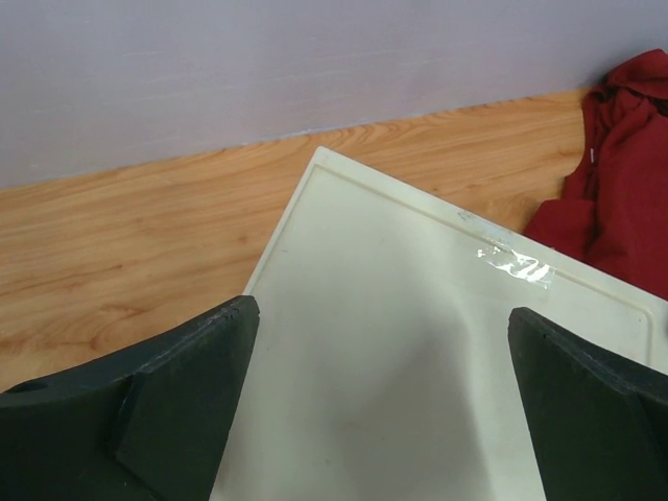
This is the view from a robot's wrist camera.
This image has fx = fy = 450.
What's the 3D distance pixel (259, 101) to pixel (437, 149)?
~202 millimeters.
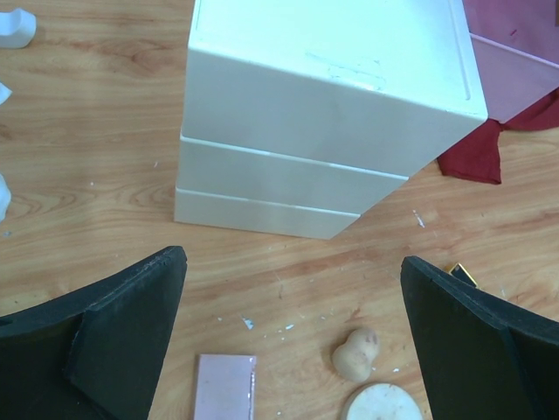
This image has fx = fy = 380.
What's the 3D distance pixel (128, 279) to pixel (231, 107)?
~132 millimeters.
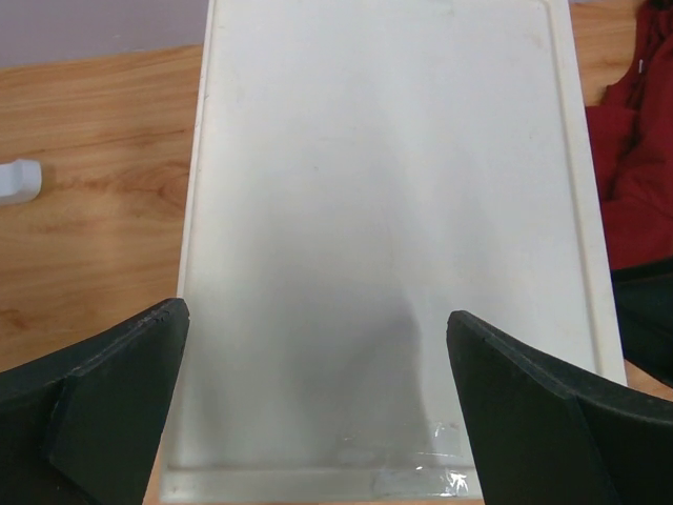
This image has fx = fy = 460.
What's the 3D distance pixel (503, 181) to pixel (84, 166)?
~367 millimeters.
